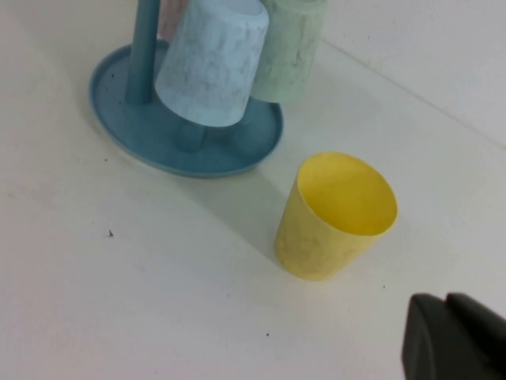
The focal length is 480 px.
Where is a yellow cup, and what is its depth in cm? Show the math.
Position in the image: (341, 205)
Opposite edges: (281, 261), (373, 168)
Span in pixels = sqrt((373 - 281)**2 + (261 - 168)**2) = 131 px
True span ~ 10.3 cm
Distance from the camera = focal length * true span / span in pixels = 480 * 10.3 / 131 = 37.7 cm
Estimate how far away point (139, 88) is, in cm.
44.6
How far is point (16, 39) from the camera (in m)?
0.468
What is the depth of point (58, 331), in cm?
31.1
